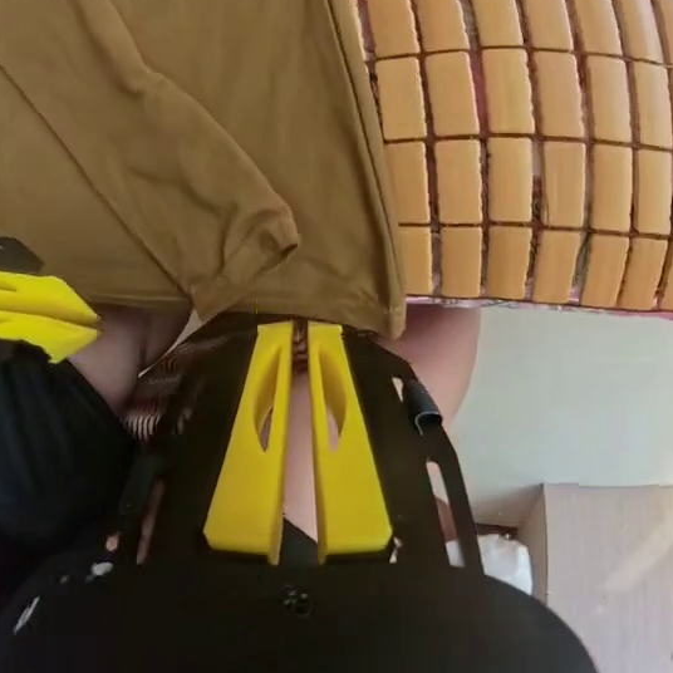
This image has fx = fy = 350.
Taking depth into account, what's the distance between pixel x=214, y=98 and pixel x=425, y=178, in inches?
around 4.7 inches

Give the depth of pixel x=214, y=98 relative to the camera. In inches, please.
around 6.1 inches

Which has the lower depth value, pixel x=399, y=59 or pixel x=377, y=304?
pixel x=399, y=59

how far away is pixel x=411, y=128 from the camera in this shot
In inches, please.
around 5.4 inches

How far are pixel x=377, y=304 and pixel x=411, y=128 from each other, in inches?
around 3.4 inches

Pixel x=550, y=138 is how far from pixel x=352, y=83, in inches?
around 3.5 inches

